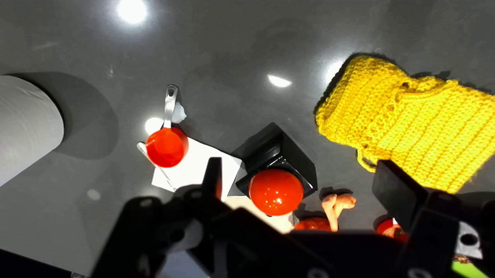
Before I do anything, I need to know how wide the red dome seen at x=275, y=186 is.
Around 3.4 inches.
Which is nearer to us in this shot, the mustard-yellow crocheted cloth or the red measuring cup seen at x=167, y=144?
The mustard-yellow crocheted cloth.
